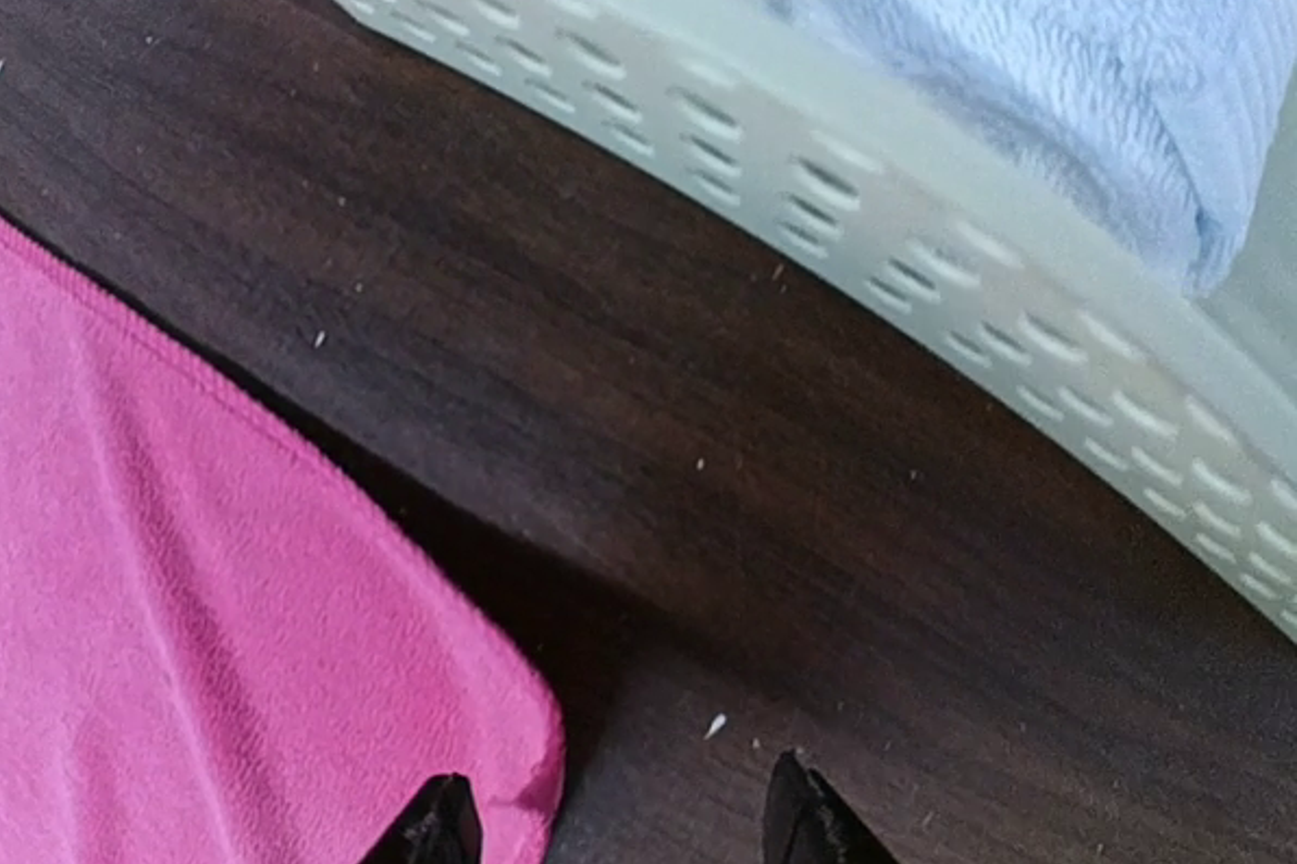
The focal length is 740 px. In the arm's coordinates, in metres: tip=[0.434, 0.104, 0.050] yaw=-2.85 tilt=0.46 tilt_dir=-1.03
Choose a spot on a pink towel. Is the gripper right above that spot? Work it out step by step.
Pink towel: pixel (188, 671)
Going straight down, the gripper lands at: (647, 714)
Gap right in the picture ≈ -0.104 m
Gap up in the picture ≈ 0.001 m
Picture right, in the arm's axes = (cos(yaw), sin(yaw)) = (cos(-2.85), sin(-2.85)) = (-0.958, -0.287)
Picture up, in the arm's axes = (-sin(yaw), cos(yaw)) = (0.287, -0.958)
Move = gap right * picture right + gap up * picture up = -0.104 * (-0.958, -0.287) + 0.001 * (0.287, -0.958) = (0.100, 0.029) m
Goal = tip + move = (0.434, 0.104) + (0.100, 0.029) = (0.534, 0.133) m
Length of the move = sqrt(0.100^2 + 0.029^2) = 0.104 m
Lined up (within 0.02 m)? 0.104 >= 0.02, so no
